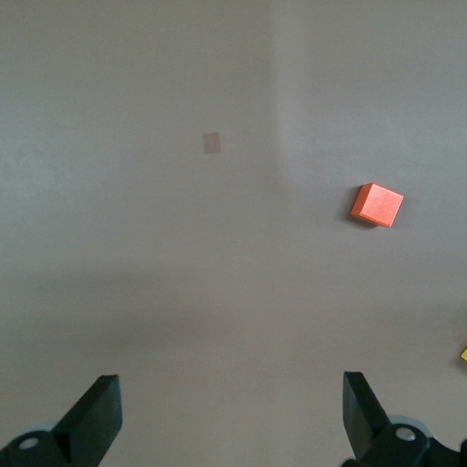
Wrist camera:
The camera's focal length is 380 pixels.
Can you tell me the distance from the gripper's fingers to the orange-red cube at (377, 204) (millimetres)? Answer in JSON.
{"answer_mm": 419}
